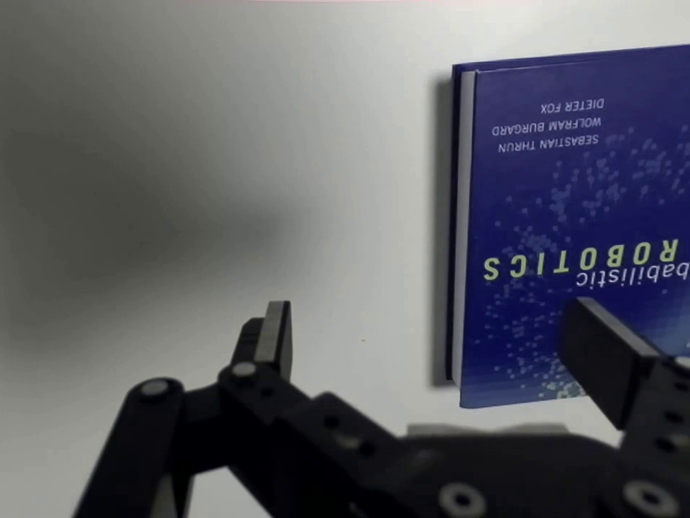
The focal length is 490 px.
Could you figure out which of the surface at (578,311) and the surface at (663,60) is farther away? the surface at (663,60)
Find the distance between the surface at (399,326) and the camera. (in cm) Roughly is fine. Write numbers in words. thirty-seven centimetres
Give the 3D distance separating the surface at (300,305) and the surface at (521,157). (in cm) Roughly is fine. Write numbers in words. eighteen centimetres
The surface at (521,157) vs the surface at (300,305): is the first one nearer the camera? yep
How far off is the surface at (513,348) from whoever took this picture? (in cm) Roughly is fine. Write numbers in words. thirty-five centimetres
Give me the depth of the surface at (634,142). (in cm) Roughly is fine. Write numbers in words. twenty-nine centimetres
